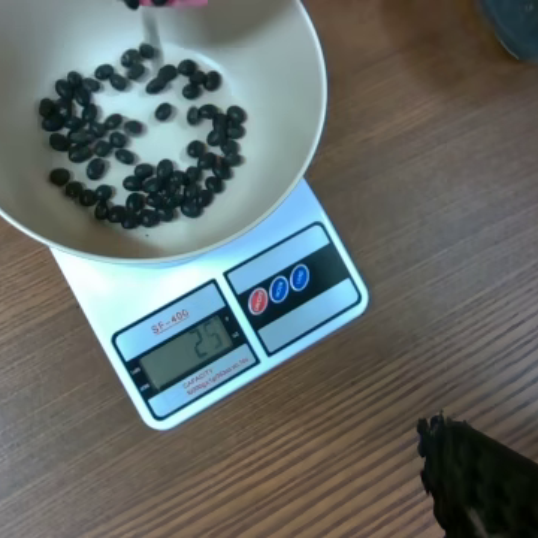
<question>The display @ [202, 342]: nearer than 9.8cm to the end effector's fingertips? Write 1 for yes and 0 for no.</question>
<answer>0</answer>
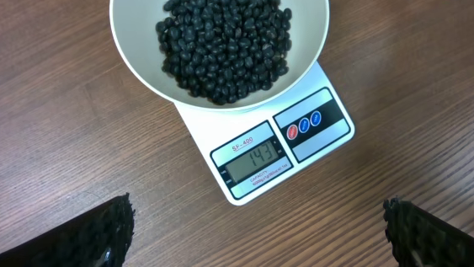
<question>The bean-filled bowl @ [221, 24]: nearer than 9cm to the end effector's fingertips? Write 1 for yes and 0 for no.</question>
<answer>0</answer>
